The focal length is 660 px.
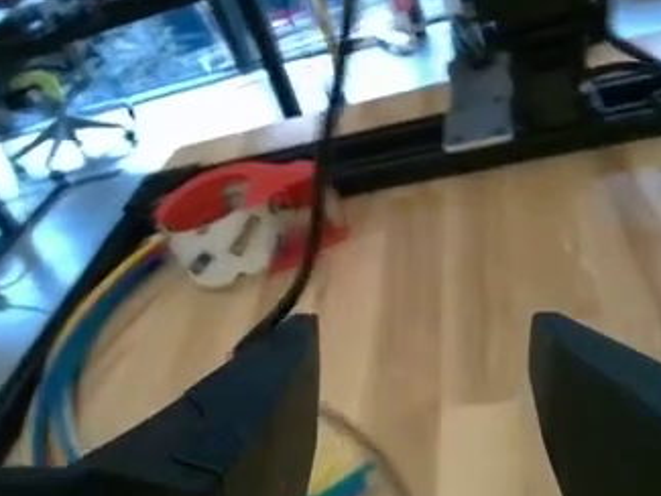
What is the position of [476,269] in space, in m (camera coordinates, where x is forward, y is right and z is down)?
(0.410, 0.092, 0.013)

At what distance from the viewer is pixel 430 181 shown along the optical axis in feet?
1.68

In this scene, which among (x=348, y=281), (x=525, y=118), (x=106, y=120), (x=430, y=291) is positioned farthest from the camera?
(x=106, y=120)

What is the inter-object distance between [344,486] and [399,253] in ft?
0.61

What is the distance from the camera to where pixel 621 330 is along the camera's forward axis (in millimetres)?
334

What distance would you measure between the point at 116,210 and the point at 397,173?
94.85 inches

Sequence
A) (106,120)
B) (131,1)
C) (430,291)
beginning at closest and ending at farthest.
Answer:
(430,291) < (131,1) < (106,120)

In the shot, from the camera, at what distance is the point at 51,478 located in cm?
3.7

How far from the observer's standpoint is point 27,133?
3230 millimetres

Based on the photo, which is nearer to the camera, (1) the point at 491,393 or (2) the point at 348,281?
(1) the point at 491,393

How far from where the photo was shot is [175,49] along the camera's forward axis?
3.38 metres

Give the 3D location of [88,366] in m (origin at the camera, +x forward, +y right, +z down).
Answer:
(0.460, -0.167, 0.082)

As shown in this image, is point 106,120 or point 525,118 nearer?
point 525,118

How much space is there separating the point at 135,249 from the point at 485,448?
0.37 meters

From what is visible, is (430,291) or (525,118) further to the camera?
(525,118)

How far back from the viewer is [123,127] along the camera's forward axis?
3.29 m

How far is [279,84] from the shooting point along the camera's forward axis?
2.23 m

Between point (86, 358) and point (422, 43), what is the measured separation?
9.331ft

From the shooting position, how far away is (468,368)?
0.35 metres

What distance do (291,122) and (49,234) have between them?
2.34 m

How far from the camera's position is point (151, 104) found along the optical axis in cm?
353.7

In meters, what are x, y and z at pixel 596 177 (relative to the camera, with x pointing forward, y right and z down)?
(0.443, 0.182, -0.048)

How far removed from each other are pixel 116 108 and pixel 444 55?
1.71m
